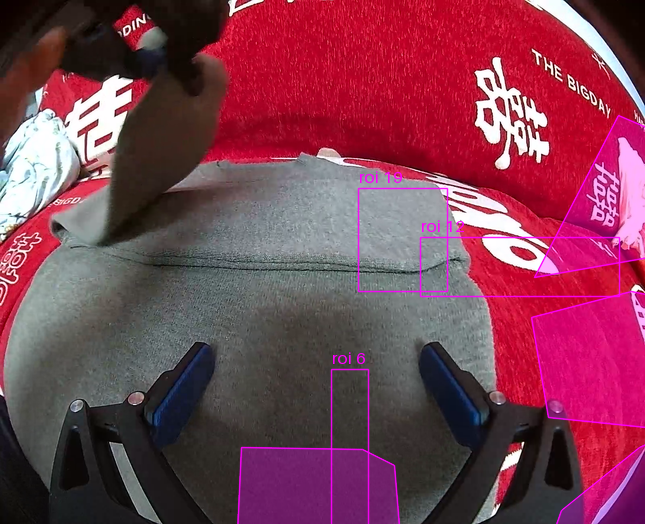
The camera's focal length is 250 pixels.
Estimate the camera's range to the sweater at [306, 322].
approximately 4.8 in
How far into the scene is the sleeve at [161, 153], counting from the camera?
approximately 5.0 in
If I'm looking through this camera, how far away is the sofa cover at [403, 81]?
approximately 9.9 in
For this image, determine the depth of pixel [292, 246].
approximately 6.3 in
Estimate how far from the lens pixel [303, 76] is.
approximately 10.5 in
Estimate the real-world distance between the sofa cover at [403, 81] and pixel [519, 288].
approximately 11.9 in
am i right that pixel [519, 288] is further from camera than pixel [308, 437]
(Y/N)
Y
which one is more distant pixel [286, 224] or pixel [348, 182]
pixel [348, 182]
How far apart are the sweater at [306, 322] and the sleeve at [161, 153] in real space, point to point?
approximately 5.7 in
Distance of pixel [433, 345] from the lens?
approximately 3.8 in
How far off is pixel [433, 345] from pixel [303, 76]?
approximately 14.2 in
